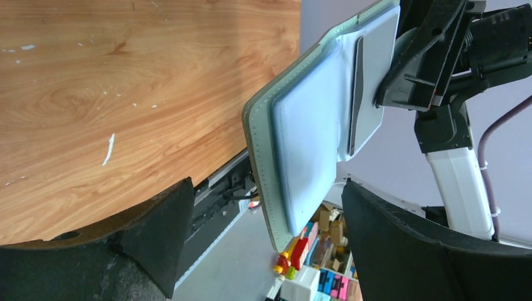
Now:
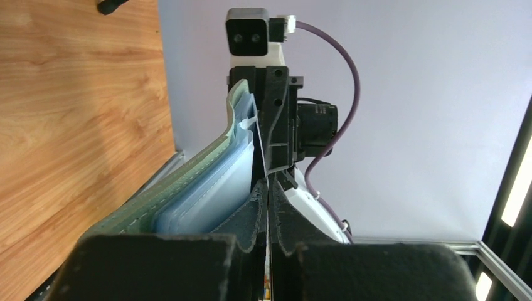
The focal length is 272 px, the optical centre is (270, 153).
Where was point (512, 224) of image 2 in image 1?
out of view
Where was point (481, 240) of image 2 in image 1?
out of view
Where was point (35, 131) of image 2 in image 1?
[203, 60]
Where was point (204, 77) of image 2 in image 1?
hidden
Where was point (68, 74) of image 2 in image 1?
[228, 15]
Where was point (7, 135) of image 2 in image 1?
[187, 60]
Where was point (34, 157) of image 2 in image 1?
[201, 82]
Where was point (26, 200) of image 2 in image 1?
[192, 116]
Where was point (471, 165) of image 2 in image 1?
out of view
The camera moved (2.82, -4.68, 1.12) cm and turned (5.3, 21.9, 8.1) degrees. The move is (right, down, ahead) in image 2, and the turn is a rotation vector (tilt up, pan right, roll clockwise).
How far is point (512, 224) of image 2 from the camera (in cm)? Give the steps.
Match in image 1: out of view, so can't triangulate
Depth ≈ 195.8 cm
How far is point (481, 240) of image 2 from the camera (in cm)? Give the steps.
Match in image 1: out of view, so can't triangulate
Depth ≈ 87.5 cm
